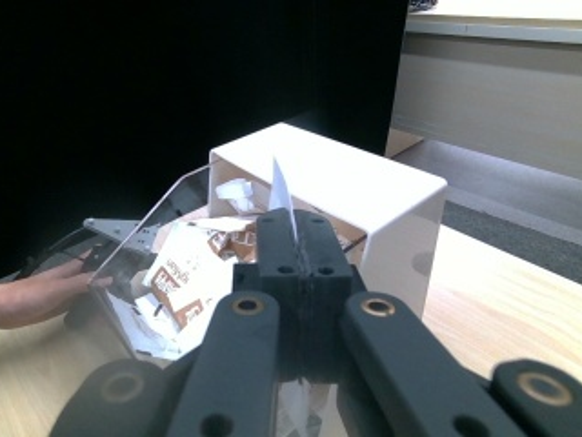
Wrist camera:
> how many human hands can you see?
just one
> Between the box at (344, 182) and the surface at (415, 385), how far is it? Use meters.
approx. 0.170 meters
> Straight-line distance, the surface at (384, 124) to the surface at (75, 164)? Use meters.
approx. 1.114 meters
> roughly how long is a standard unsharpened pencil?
A standard unsharpened pencil is about 19 cm long.
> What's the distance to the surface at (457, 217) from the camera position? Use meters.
approx. 1.802 meters
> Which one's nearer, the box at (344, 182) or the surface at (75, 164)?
the box at (344, 182)
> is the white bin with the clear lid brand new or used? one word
Unknown
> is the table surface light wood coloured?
yes, light wood
